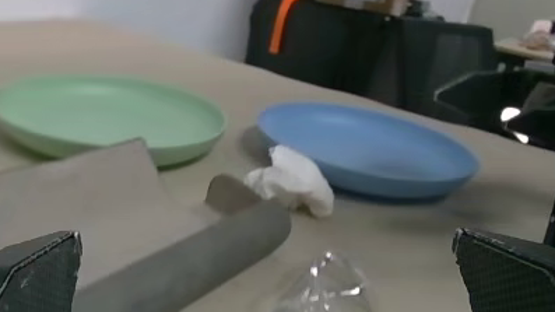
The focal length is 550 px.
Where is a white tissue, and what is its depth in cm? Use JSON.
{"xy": [294, 179], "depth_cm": 32.4}
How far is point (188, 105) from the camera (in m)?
0.487
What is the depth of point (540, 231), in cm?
34.1
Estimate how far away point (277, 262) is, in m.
0.267
